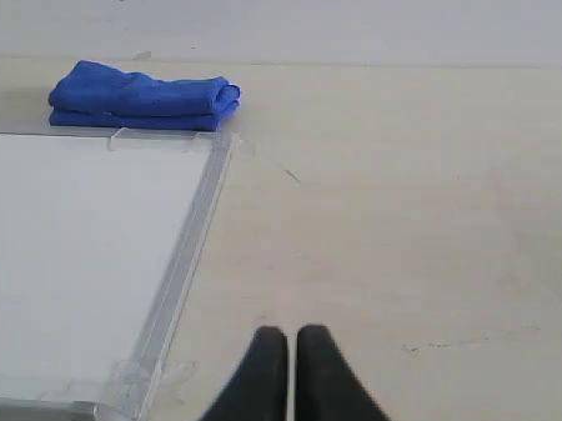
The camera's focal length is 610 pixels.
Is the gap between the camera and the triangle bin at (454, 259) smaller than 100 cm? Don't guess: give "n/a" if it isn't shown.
n/a
Find any cloth. Give the pixel, then the depth in cm. Don't guess: give "n/a" if it isn't shown.
(146, 98), 53.7 cm
